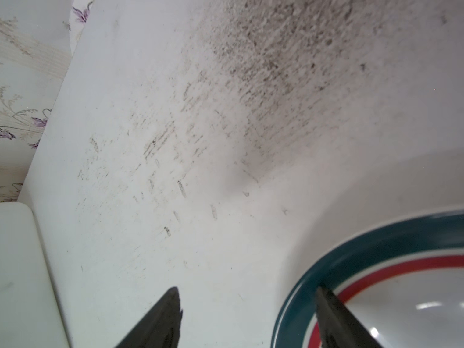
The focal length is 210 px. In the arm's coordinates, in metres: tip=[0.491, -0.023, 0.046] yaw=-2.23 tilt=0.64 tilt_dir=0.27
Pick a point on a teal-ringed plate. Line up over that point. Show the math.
Teal-ringed plate: pixel (425, 332)
Where the gripper would land: (271, 266)
Offset right in the picture ≈ 0.070 m
Offset up in the picture ≈ -0.009 m
Picture right, in the arm's axes = (cos(yaw), sin(yaw)) = (cos(-2.23), sin(-2.23)) = (-0.612, -0.790)
Picture up, in the arm's axes = (-sin(yaw), cos(yaw)) = (0.790, -0.612)
Move = offset right * picture right + offset up * picture up = 0.070 * (-0.612, -0.790) + (-0.009) * (0.790, -0.612) = (-0.050, -0.050) m
New position = tip + move = (0.491, -0.023) + (-0.050, -0.050) = (0.441, -0.073) m
Distance to move = sqrt((-0.050)^2 + (-0.050)^2) = 0.071 m
Lined up before moving (within 0.02 m)? 0.071 >= 0.02, so no
